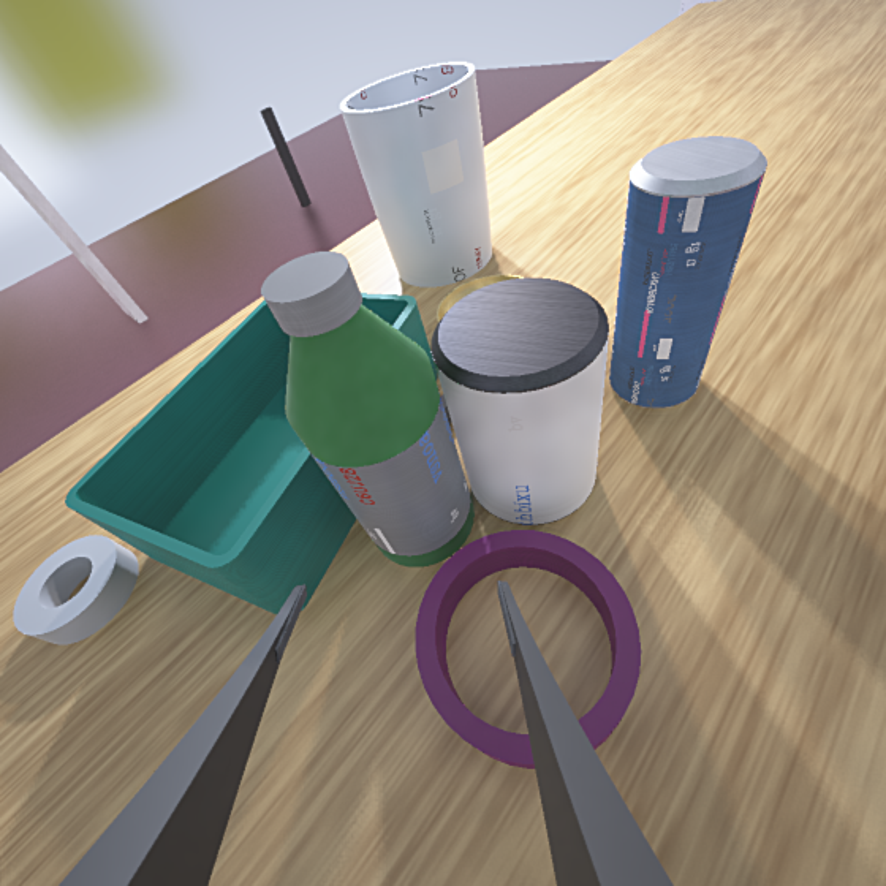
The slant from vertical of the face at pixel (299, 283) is 90 degrees.
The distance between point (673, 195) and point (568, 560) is 0.16 m.
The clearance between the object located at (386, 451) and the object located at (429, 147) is 0.22 m.
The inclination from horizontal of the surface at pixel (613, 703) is 0 degrees.
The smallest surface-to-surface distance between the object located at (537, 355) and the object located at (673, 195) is 0.04 m.
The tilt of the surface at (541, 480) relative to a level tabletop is 90 degrees.
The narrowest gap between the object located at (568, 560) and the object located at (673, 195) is 0.11 m.
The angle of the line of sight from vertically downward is 41 degrees.
